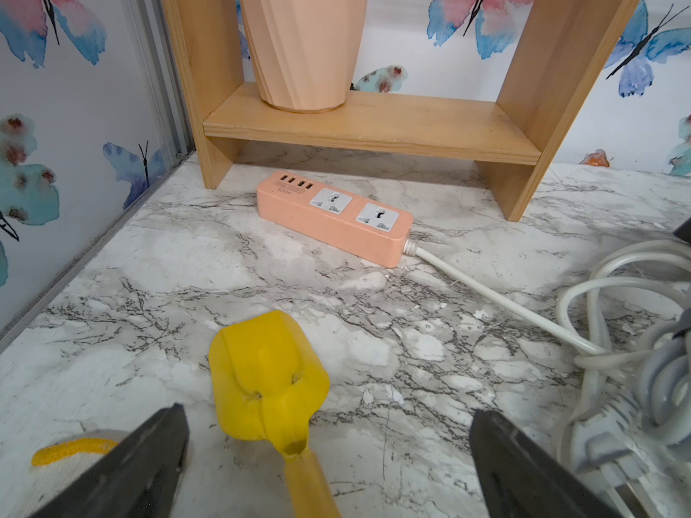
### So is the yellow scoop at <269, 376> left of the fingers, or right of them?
left

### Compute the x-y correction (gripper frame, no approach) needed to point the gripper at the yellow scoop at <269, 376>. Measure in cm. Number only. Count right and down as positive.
-3.3, 5.4

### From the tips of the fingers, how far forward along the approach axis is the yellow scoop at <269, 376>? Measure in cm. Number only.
6.6

